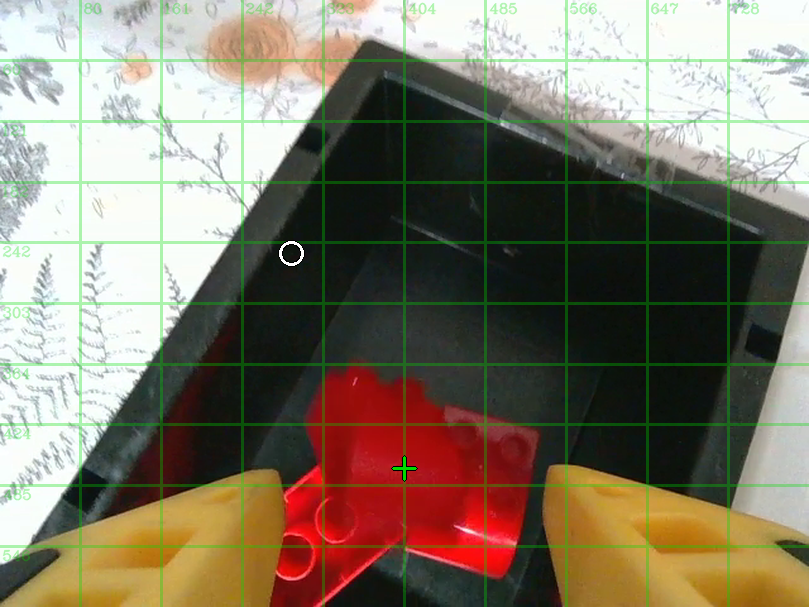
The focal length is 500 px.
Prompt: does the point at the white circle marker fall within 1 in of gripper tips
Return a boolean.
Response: False

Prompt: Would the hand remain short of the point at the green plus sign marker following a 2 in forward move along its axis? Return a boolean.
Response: False

